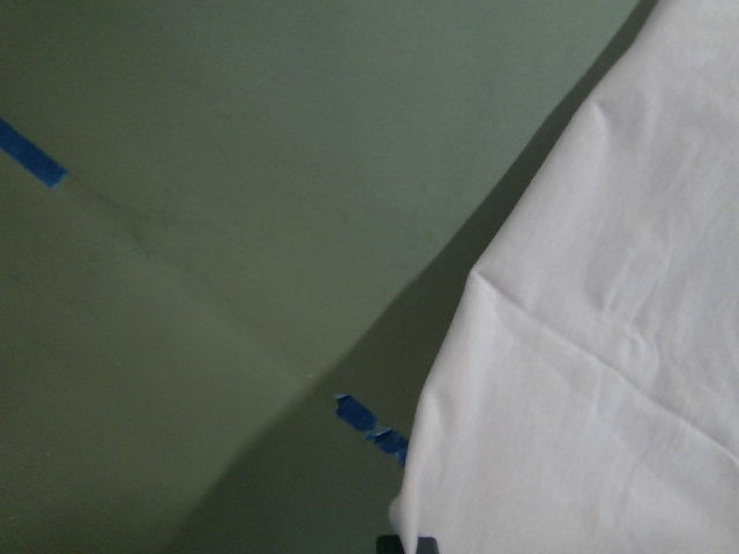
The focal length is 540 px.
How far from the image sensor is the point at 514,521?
8.50 inches

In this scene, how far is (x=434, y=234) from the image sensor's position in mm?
227

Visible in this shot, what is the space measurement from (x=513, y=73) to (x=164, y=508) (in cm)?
23.8

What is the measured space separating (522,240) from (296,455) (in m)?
0.133

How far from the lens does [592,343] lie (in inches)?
8.90

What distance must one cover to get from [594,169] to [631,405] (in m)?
0.102

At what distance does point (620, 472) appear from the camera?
0.227 meters

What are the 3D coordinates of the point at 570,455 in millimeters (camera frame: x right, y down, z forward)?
(83, 73, 223)

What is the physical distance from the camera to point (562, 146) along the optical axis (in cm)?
22.5

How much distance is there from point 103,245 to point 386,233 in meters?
0.119

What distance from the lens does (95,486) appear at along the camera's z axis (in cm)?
23.2

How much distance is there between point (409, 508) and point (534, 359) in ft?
0.287

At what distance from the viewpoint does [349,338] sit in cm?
23.0

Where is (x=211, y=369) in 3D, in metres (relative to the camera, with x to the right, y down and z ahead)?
(-0.068, 0.038, 0.230)

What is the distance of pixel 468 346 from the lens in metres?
0.214

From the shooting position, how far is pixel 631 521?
0.228m

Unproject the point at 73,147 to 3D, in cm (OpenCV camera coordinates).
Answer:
(-12.4, -5.6, 22.4)

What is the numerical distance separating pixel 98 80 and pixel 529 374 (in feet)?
0.709
